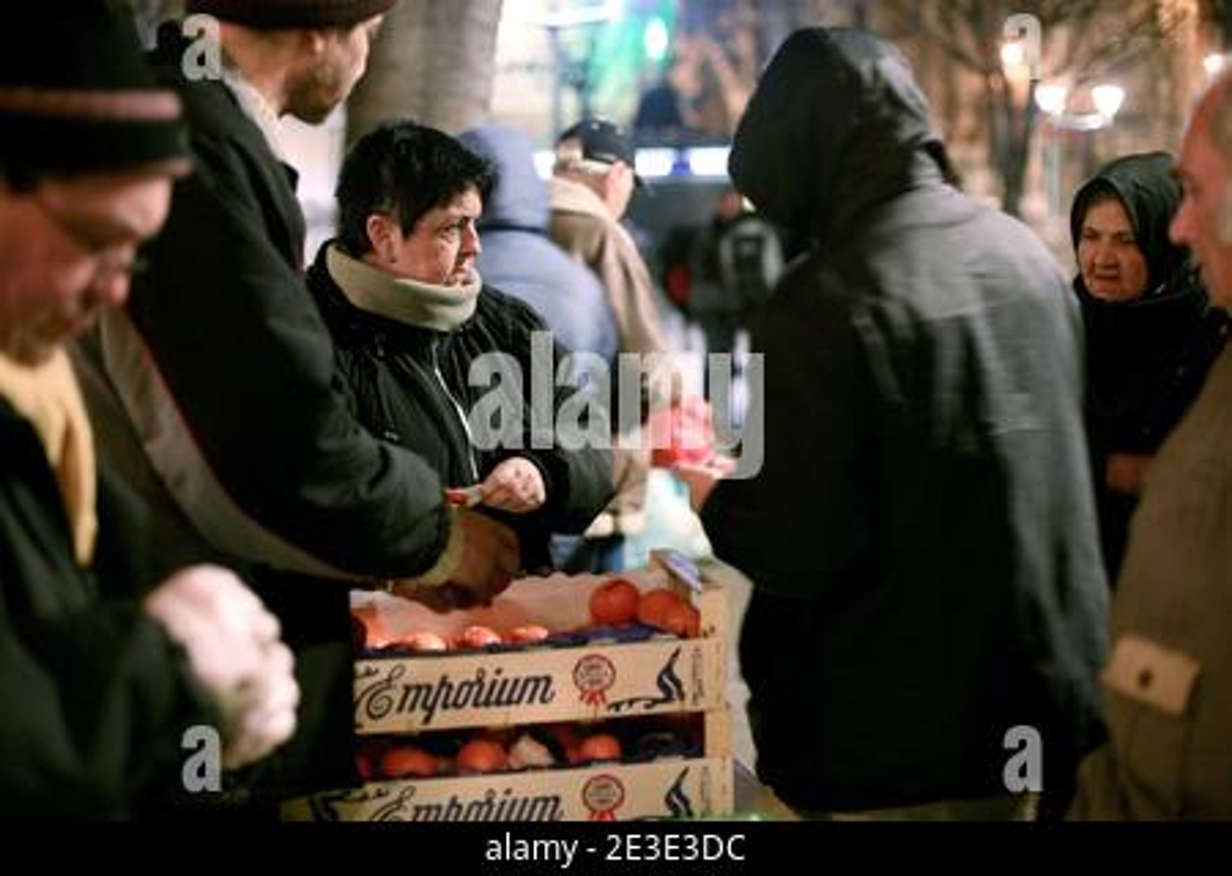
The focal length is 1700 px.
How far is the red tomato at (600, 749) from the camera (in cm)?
367.8
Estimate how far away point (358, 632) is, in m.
3.676
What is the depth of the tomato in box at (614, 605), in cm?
392.4
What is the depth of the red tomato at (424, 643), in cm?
368.6
